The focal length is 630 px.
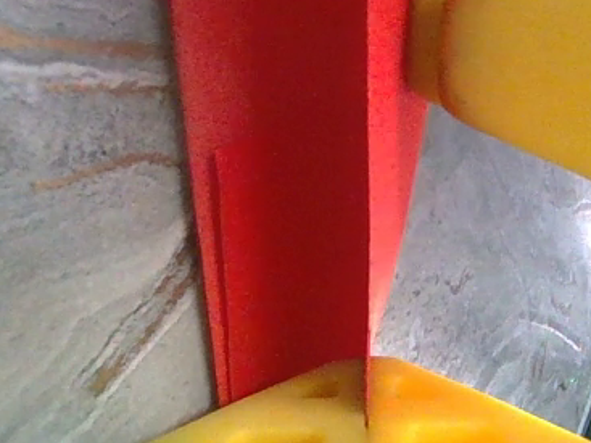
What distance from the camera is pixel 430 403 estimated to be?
0.251 feet

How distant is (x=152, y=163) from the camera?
0.232ft

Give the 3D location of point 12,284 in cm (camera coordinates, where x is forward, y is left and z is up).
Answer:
(6.0, 2.6, -0.6)

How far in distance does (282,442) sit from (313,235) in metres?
0.026

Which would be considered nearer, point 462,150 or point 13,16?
point 13,16

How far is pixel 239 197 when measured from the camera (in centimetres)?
7.9

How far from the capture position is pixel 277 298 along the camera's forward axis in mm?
85

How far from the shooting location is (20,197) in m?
0.059

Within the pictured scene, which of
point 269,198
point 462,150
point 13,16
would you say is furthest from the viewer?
point 462,150

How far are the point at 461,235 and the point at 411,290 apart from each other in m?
0.025

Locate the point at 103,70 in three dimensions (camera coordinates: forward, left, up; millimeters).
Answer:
(64, 19, 15)

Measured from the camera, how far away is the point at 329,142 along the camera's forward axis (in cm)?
8.0

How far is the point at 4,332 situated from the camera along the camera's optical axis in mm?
61

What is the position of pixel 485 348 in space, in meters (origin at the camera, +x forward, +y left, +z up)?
(0.169, -0.051, -0.034)

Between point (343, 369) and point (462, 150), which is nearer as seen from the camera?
point (343, 369)

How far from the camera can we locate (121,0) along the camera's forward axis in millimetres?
64

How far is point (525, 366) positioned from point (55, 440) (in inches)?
6.71

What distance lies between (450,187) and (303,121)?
0.218 ft

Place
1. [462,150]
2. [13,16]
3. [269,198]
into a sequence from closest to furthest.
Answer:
[13,16]
[269,198]
[462,150]

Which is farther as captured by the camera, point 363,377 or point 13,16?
point 363,377

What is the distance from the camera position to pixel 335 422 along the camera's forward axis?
0.240 feet

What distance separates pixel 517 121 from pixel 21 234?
1.96 inches
